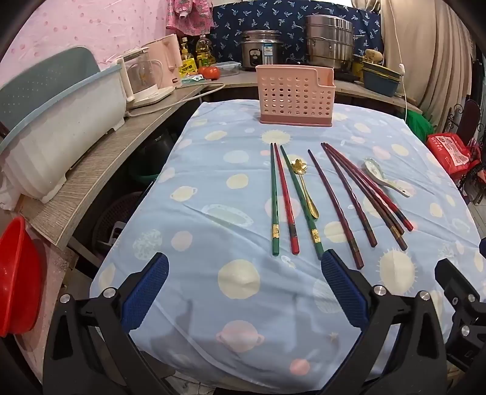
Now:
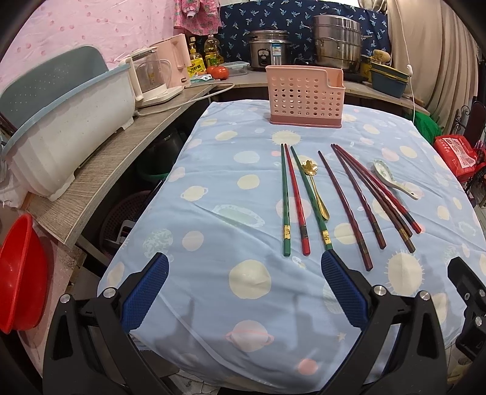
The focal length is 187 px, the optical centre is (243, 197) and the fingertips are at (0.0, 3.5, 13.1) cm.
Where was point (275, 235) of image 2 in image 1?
[264, 234]
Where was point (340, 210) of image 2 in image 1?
[329, 209]
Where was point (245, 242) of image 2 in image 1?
[234, 242]
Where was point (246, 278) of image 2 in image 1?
[235, 278]
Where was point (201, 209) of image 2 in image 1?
[190, 210]
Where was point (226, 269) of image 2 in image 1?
[215, 269]
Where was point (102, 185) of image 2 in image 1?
[93, 187]
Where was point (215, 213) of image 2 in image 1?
[204, 213]
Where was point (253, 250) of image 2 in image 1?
[242, 250]
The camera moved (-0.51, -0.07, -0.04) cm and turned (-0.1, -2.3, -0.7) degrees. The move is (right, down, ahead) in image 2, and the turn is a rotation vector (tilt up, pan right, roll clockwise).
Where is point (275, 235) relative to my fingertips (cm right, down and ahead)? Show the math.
In image 1: (264, 234)
Lens distortion: small
With the camera's turn undone = (264, 234) rotated by (0.1, 2.3, 0.7) degrees = (271, 234)
Disparity in x = 271 - 275 = -4 px, too small to triangulate
Depth by eye ~ 22.5 cm
Right of the camera ~ 4.0 cm
Down from the camera ~ 4.7 cm
From the fingertips = (right, down, depth) - fingertips = (4.0, 4.7, 22.5) - (0.0, 3.5, 13.1) = (4.0, 1.2, 9.4) cm
If I closed now, would that point be between the fingertips? no
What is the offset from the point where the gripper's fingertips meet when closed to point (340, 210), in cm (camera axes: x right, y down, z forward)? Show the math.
In image 1: (329, 209)
Lens distortion: too large to triangulate
Depth by eye ~ 23.6 cm
Right of the camera ~ 13.5 cm
Down from the camera ~ 1.8 cm
From the fingertips = (right, down, depth) - fingertips = (13.5, 1.8, 23.6) - (0.0, 3.5, 13.1) = (13.5, -1.7, 10.5) cm
If I closed now, would that point be between the fingertips? no
